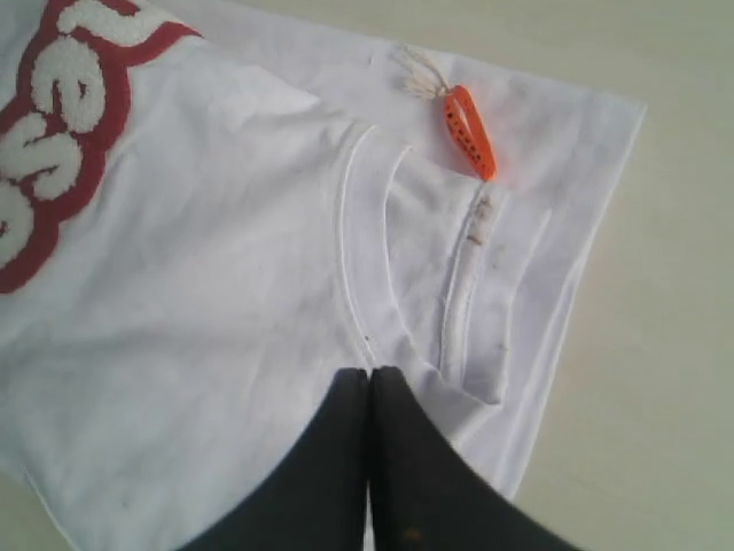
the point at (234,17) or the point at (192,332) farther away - The point at (234,17)
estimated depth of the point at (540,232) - 8.3 inches
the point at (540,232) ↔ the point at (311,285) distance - 3.7 inches
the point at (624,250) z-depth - 8.9 inches
